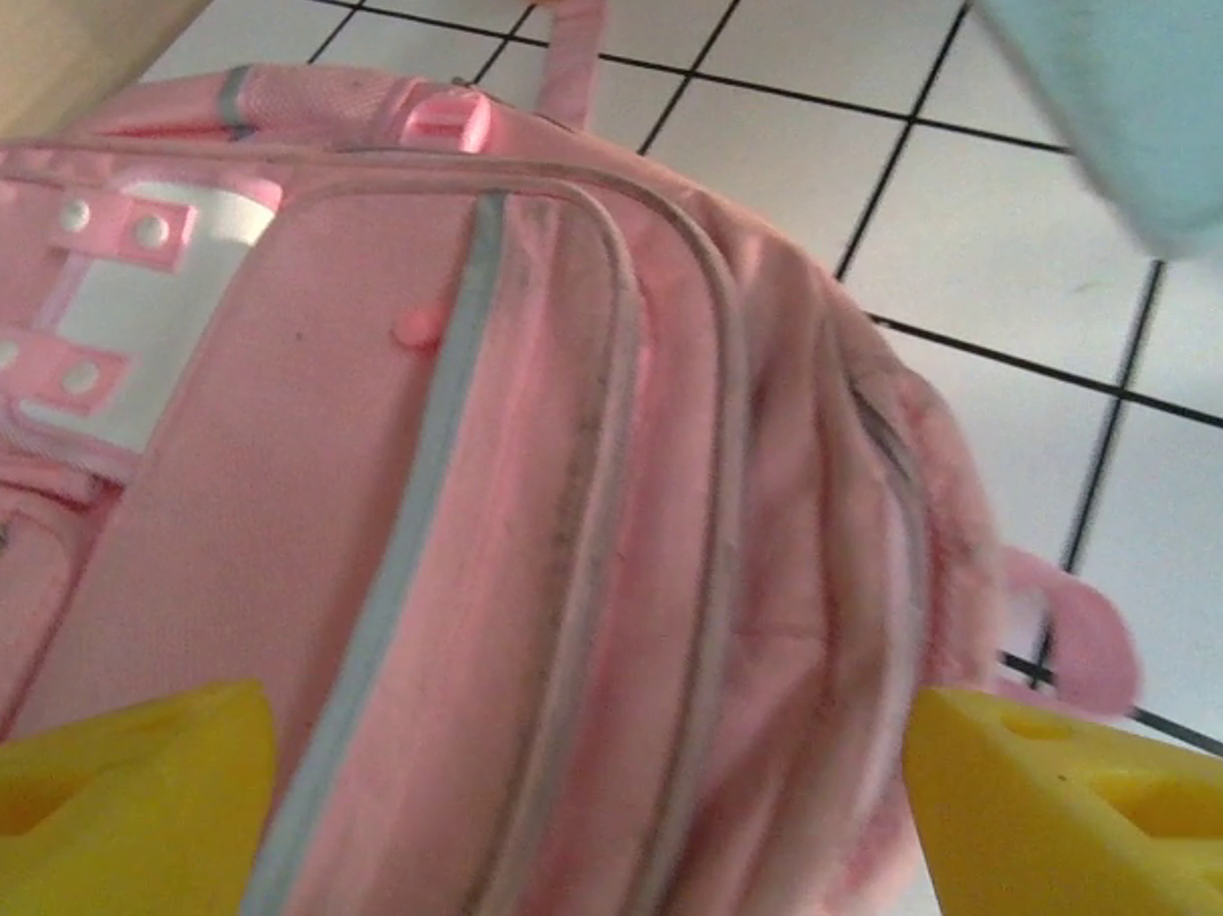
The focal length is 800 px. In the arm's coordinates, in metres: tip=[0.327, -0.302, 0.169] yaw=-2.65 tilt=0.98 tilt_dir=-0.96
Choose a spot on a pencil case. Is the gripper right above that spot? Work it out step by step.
Pencil case: pixel (1125, 69)
Spot straight below the gripper: (657, 796)
Error right in the picture ≈ 0.084 m
Error up in the picture ≈ 0.090 m
Picture right, in the arm's axes = (cos(yaw), sin(yaw)) = (cos(-2.65), sin(-2.65)) = (-0.882, -0.472)
Picture up, in the arm's axes = (-sin(yaw), cos(yaw)) = (0.472, -0.882)
Move = error right × picture right + error up × picture up = 0.084 × (-0.882, -0.472) + 0.090 × (0.472, -0.882) = (-0.032, -0.119) m
New position = tip + move = (0.327, -0.302) + (-0.032, -0.119) = (0.295, -0.421) m
Distance to move = √((-0.032)² + (-0.119)²) = 0.123 m
Lined up (within 0.02 m)? 0.123 ≥ 0.02, so no
